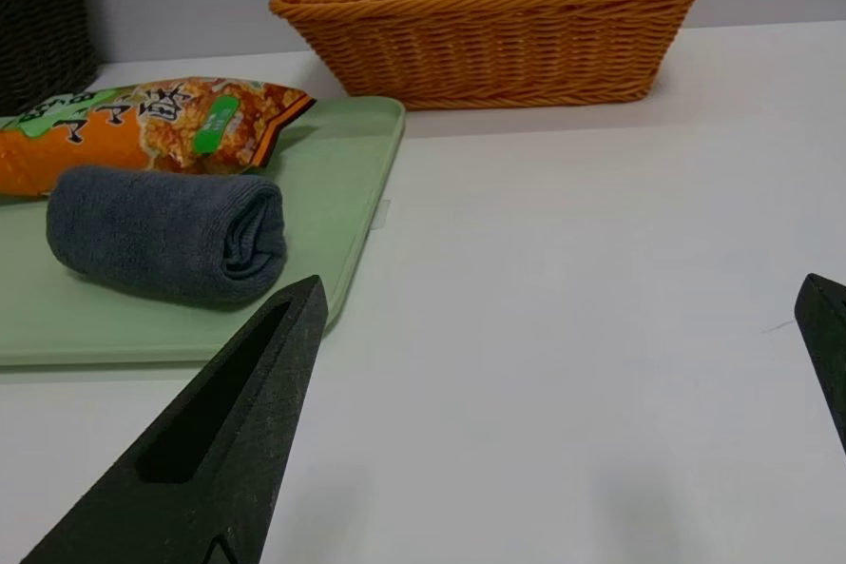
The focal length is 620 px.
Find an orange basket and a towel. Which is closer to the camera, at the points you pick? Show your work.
Orange basket: pixel (431, 40), depth ≈ 40.8 cm
Towel: pixel (169, 235), depth ≈ 27.3 cm
Compare the depths: 27.3 < 40.8
Answer: towel
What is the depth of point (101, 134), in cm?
36.2
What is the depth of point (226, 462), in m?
0.076
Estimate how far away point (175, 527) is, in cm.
6.6
